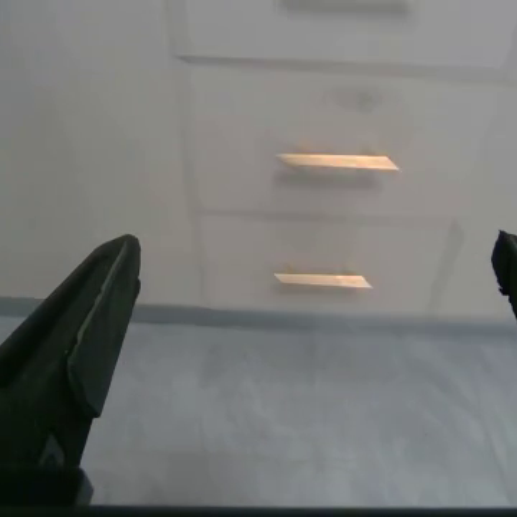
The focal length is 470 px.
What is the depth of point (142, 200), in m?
0.709
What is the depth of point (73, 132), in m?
0.638
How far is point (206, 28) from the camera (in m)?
0.545
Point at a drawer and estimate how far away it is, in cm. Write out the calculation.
Position in the image: (266, 112)
Edges: (191, 136), (476, 151)
Apparent span = √((476 − 191)² + (151 − 136)²) = 285 px
True span ≈ 39.7 cm
Depth = focal length × true span / apparent span = 470 × 39.7 / 285 = 65.5 cm
